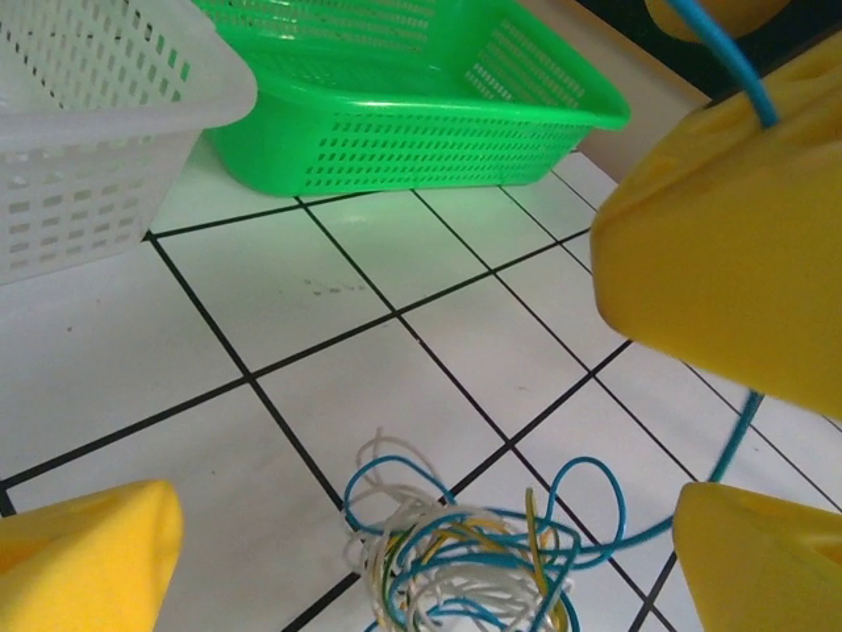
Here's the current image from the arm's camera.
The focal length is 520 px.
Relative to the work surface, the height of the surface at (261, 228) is 0.00 m.
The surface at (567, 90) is 0.07 m above the work surface.
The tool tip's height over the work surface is 0.13 m.
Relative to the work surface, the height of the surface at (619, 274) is 0.18 m.
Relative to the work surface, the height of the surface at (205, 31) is 0.11 m.
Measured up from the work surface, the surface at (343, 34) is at 0.02 m.
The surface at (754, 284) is 0.19 m above the work surface.
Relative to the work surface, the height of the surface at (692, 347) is 0.18 m.
